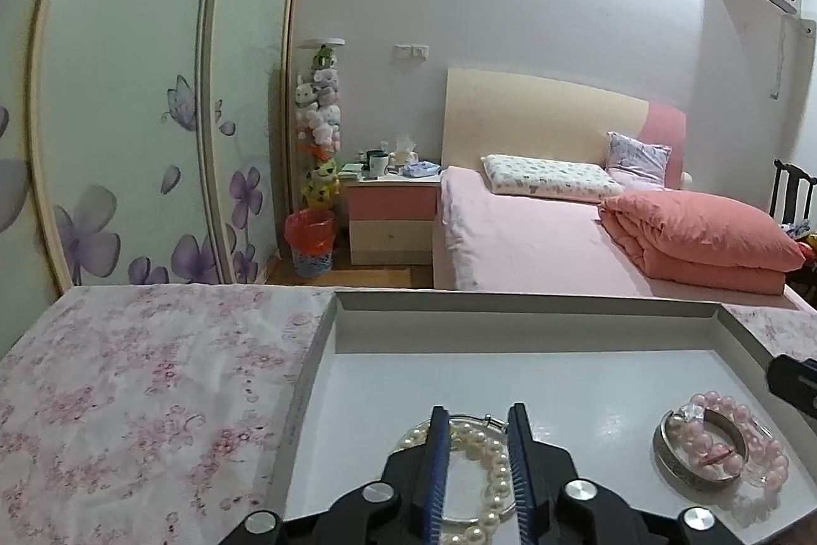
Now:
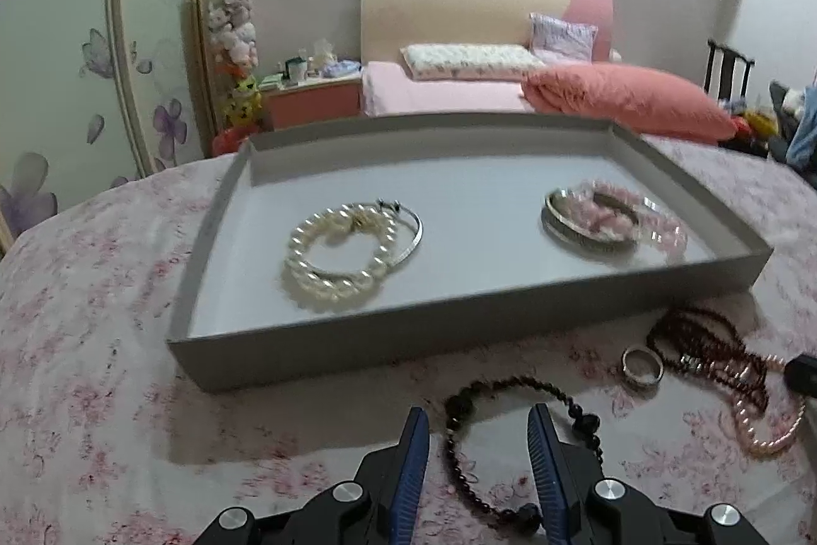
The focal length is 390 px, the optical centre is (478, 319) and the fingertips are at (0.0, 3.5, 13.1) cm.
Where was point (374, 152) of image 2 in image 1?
[475, 334]
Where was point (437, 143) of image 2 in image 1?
[542, 330]
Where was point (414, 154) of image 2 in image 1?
[518, 342]
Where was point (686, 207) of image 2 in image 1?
[784, 416]
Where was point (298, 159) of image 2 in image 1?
[390, 328]
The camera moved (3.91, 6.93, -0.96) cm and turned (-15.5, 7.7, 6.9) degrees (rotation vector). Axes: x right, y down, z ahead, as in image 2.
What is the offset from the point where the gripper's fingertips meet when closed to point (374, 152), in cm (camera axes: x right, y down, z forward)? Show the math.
In image 1: (475, 334)
Lens distortion: too large to triangulate
Depth ≈ 27.5 cm
Right of the camera ≈ -8.0 cm
Down from the camera ≈ -12.9 cm
From the fingertips = (right, down, depth) − fingertips = (-8.0, -12.9, 27.5) − (0.0, 3.5, 13.1) = (-8.0, -16.4, 14.4) cm
Between the fingers? no
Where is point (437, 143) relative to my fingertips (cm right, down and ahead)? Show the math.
In image 1: (542, 330)
Lens distortion: too large to triangulate
Depth ≈ 28.9 cm
Right of the camera ≈ -3.3 cm
Down from the camera ≈ -14.1 cm
From the fingertips = (right, down, depth) − fingertips = (-3.3, -14.1, 28.9) − (0.0, 3.5, 13.1) = (-3.3, -17.6, 15.8) cm
Between the fingers? no
